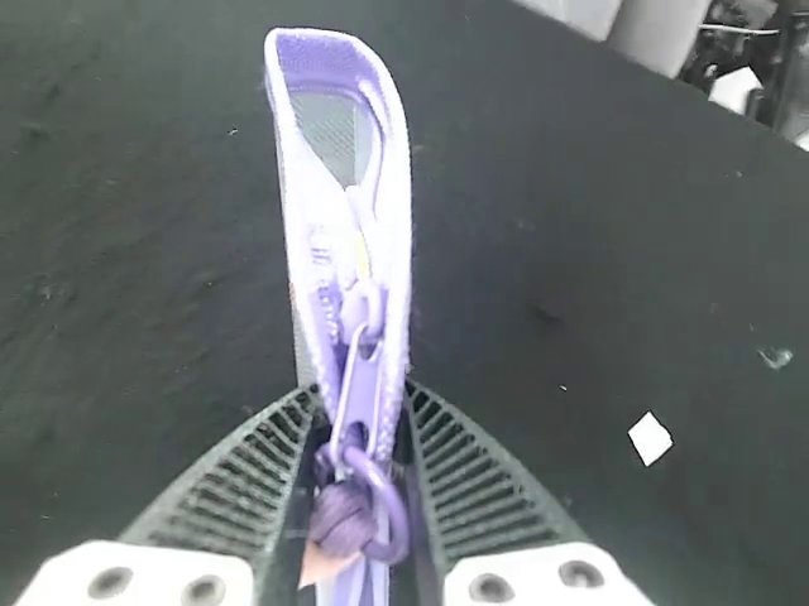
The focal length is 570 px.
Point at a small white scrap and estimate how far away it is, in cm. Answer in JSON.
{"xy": [650, 439], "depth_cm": 34.6}
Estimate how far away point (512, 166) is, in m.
0.394
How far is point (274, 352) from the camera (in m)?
0.336
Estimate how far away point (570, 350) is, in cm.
35.7
